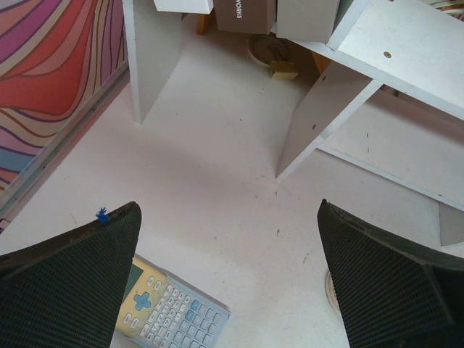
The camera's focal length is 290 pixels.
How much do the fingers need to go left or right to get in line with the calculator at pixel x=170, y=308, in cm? left: 7.2
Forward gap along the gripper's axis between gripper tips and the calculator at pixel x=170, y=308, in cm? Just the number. 1.2
